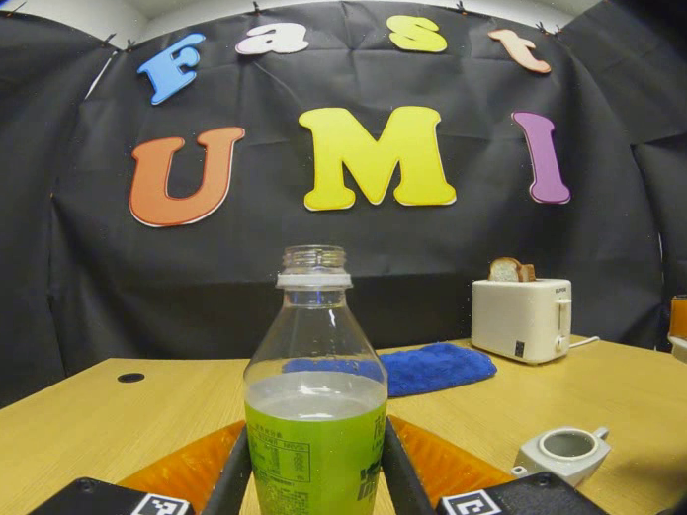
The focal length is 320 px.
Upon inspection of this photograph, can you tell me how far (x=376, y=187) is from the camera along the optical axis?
0.614 metres

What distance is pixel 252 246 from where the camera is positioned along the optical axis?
585 millimetres

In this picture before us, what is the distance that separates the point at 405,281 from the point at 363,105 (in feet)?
1.478

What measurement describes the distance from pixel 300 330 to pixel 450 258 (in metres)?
0.553

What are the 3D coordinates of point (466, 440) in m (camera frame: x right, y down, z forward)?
(0.123, 0.190, 0.236)

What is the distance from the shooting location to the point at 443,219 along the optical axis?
61.8 cm

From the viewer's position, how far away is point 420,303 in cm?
60.9

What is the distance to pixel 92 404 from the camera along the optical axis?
28.2cm

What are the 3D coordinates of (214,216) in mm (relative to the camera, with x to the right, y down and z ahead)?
(-256, -97, 591)

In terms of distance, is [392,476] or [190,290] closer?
[392,476]

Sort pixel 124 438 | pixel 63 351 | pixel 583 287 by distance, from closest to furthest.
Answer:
pixel 124 438 < pixel 63 351 < pixel 583 287

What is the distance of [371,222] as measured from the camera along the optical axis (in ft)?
1.991

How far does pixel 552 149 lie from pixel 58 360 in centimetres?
133.0

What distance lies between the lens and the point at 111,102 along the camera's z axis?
0.611 meters

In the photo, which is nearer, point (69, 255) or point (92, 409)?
point (92, 409)

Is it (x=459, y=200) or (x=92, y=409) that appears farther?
(x=459, y=200)

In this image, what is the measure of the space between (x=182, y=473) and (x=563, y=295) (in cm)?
56.0

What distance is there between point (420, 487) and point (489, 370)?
1.328 feet

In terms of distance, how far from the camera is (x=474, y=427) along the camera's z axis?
0.858 ft

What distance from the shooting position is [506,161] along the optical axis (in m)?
0.652

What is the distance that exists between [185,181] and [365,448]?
66.9cm

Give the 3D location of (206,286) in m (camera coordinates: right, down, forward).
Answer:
(-0.265, 0.059, 0.568)

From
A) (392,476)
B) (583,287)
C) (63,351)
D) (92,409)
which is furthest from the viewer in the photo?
(583,287)
